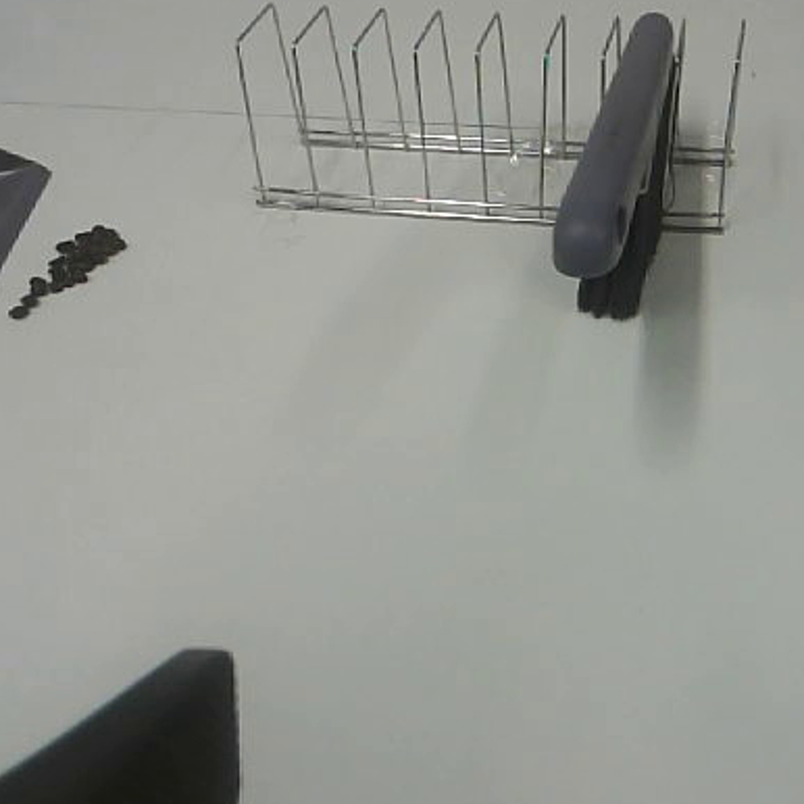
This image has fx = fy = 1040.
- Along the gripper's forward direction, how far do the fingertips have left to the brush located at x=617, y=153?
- 371 millimeters
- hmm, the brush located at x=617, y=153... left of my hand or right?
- right
